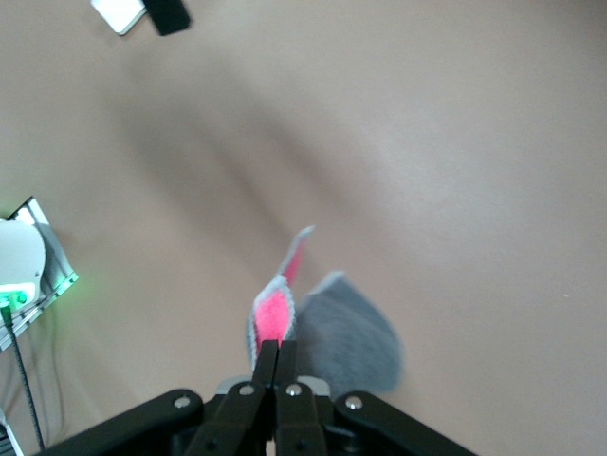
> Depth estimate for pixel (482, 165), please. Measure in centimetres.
48.4 cm
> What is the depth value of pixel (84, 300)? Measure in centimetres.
62.8 cm
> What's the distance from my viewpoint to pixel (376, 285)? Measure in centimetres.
50.3 cm
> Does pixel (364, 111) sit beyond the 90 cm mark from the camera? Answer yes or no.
no
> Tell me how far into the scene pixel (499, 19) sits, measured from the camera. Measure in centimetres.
50.0 cm
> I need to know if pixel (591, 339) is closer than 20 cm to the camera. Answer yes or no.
no
